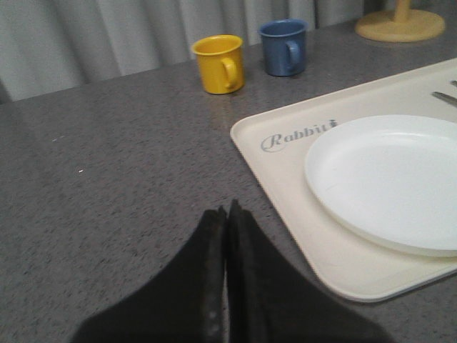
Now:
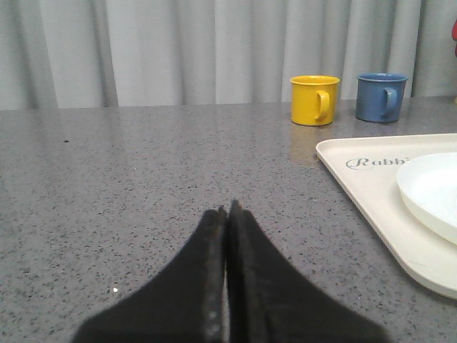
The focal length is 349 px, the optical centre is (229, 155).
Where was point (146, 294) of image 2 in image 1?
on the gripper
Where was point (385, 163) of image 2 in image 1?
[296, 138]
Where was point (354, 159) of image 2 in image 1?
[268, 138]
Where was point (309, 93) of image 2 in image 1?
[215, 64]
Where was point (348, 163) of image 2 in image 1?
[262, 145]
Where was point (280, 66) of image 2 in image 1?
[181, 22]
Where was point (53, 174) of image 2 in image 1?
out of view
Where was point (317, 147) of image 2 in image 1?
[231, 132]
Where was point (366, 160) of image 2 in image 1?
[279, 136]
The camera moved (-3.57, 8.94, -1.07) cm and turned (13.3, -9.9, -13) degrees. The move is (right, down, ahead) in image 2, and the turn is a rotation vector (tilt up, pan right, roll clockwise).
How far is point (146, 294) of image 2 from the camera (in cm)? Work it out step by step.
Same point in image 1: it moves with the camera, so can't triangulate
Estimated depth: about 6.9 cm
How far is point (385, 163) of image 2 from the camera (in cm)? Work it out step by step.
Same point in image 1: (296, 138)
Lens distortion: small
Corrected for the turn = (296, 138) rotated by (-13.3, 9.9, 13) degrees = (356, 245)
Shift in y = 245 - 163 = 82 px
Pixels from centre = 245 - 155 = 90 px
Depth = (focal length * move down - pixels from centre * move ahead) / shift = (349 * 8.94 - 90 * (-1.07)) / 82 = (3120.06 - (-96.3)) / 82 = 3216.36 / 82 = 39.2 cm
